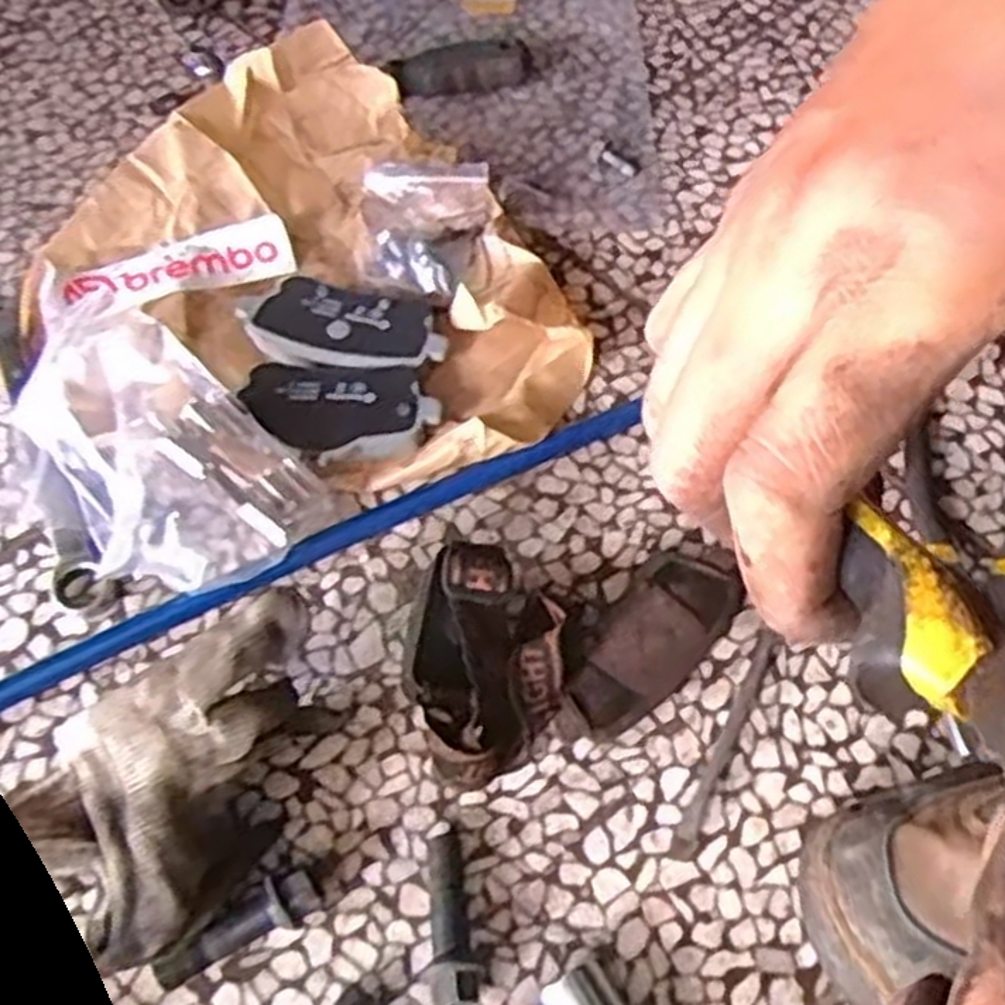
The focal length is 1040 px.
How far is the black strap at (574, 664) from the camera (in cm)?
44.5
